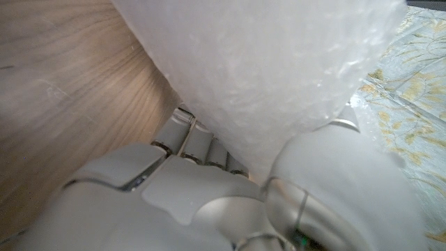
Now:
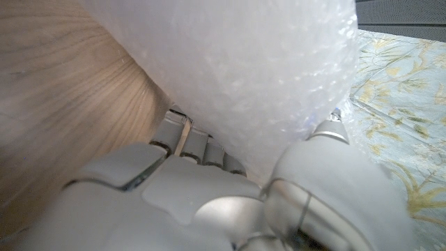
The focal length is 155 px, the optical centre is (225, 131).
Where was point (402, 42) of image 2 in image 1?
out of view
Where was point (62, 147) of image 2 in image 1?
[55, 147]
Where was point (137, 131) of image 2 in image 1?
[142, 125]
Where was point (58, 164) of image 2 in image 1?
[49, 166]
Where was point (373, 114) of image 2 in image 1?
[419, 115]
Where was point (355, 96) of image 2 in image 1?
[397, 91]
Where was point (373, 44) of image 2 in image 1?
[432, 27]
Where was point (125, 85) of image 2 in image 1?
[133, 75]
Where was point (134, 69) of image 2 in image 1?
[144, 57]
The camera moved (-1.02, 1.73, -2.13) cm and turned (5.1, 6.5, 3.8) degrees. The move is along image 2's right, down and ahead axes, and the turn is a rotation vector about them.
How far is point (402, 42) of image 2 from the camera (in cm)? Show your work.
In image 1: out of view, so can't triangulate
Depth by eye ≈ 60.9 cm
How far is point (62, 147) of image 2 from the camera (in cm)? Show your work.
In image 1: (55, 147)
Lens distortion: small
Corrected for the turn = (55, 147) rotated by (-5.1, -6.5, -3.8) degrees = (9, 179)
Parallax in x = 9 - 62 = -53 px
Pixels from centre = 9 - 225 = -216 px
Depth = (focal length × move right - pixels from centre × move ahead) / parallax = (155 × (-1.02) - (-216) × (-2.13)) / (-53) = (-158.1 - 460.08) / (-53) = -618.18 / (-53) = 11.7 cm
